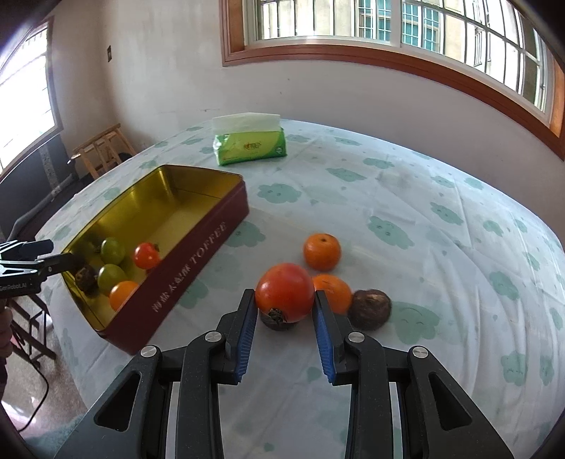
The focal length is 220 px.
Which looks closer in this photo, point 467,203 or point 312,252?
point 312,252

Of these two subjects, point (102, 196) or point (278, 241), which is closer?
point (278, 241)

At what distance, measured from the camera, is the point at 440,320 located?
16.4 cm

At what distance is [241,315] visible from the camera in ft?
0.307

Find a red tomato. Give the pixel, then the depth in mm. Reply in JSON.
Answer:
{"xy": [284, 292], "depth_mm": 103}

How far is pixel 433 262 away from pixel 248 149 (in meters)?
0.350

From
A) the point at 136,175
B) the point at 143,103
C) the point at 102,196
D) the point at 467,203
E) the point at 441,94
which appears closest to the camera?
the point at 467,203

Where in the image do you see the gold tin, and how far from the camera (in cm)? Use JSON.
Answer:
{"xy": [198, 240], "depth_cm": 20.1}

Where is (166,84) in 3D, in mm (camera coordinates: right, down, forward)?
(-796, -1057, 1039)

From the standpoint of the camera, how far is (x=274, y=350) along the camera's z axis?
160mm

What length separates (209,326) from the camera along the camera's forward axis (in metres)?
0.175

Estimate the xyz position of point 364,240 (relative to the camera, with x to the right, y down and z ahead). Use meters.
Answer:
(0.095, 0.001, 0.243)

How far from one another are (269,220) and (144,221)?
194 millimetres

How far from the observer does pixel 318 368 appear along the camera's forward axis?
0.148 meters

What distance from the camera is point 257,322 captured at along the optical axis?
17.8 centimetres

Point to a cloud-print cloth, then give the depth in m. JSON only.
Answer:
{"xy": [424, 219], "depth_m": 0.270}

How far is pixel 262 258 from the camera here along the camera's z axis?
0.753 ft

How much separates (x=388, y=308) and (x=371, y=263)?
6.6cm

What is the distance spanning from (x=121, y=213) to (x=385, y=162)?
1.599 feet

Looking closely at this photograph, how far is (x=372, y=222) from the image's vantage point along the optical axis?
0.872 feet
